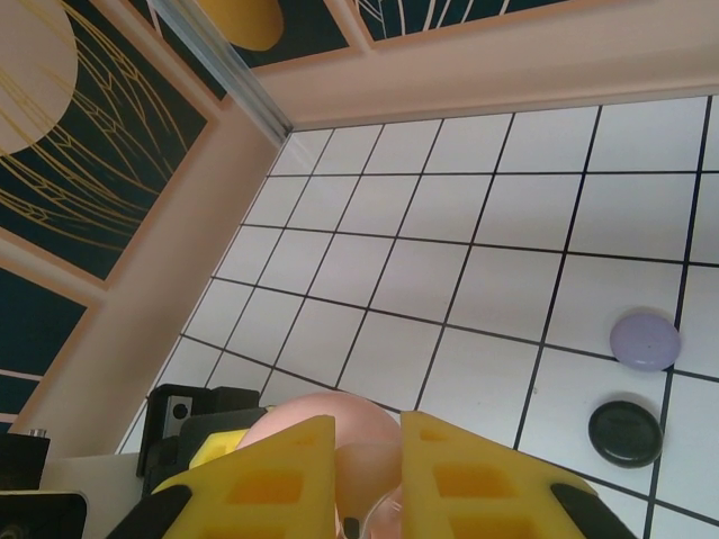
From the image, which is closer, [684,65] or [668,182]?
[668,182]

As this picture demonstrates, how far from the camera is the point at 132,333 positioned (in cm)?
67.5

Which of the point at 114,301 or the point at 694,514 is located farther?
the point at 114,301

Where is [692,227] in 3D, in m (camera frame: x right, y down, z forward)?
(0.301, -0.038, 0.399)

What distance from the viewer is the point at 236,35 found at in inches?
27.50

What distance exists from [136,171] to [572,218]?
59.9 centimetres

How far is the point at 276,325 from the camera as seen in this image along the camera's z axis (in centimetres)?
58.7

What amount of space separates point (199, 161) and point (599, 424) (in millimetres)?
676

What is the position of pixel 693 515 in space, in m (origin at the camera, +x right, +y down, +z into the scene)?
(0.232, 0.171, 0.305)

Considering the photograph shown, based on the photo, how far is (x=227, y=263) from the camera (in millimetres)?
704

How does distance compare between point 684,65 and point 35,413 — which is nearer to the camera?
point 684,65

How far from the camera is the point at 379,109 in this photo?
0.707m

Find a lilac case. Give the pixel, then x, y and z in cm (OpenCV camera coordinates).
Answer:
[644,340], at (23.0, 5.7, 35.6)

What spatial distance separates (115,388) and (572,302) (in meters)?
0.638

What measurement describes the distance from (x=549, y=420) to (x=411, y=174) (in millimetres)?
356

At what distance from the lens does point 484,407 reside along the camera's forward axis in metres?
0.408

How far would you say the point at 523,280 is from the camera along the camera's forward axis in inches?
17.79

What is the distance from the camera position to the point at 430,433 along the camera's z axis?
80mm
